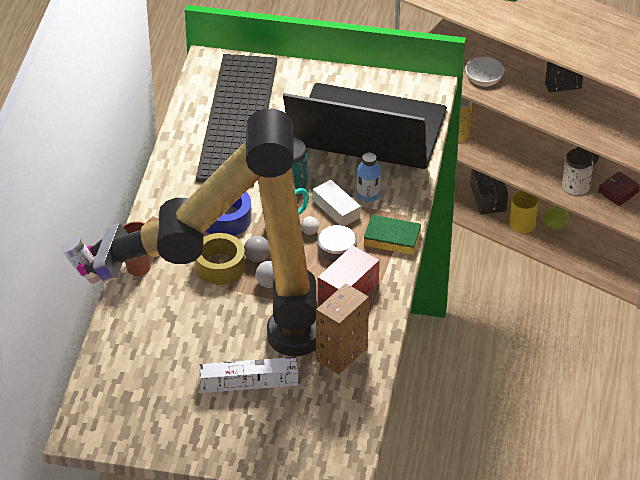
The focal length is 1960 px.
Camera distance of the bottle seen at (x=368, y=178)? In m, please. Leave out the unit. 4.27
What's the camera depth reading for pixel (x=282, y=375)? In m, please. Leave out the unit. 3.92
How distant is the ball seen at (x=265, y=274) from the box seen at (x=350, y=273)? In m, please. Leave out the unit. 0.18
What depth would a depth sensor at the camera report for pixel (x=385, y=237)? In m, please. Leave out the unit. 4.20
